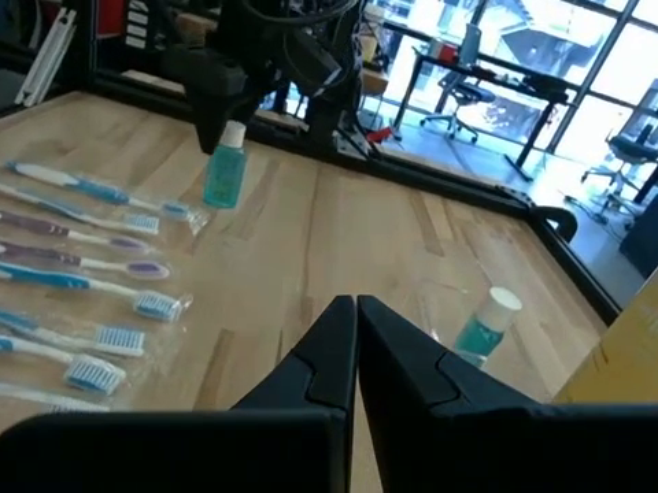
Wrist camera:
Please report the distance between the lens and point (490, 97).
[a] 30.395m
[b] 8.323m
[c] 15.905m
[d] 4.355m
[d] 4.355m
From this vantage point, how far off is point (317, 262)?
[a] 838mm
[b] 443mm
[b] 443mm
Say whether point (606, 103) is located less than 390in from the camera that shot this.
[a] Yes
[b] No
[a] Yes
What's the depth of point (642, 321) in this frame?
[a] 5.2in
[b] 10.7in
[b] 10.7in
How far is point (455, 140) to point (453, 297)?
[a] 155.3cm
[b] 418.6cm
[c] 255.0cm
[b] 418.6cm
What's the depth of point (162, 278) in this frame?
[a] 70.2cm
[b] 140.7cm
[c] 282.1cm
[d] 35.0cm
[d] 35.0cm
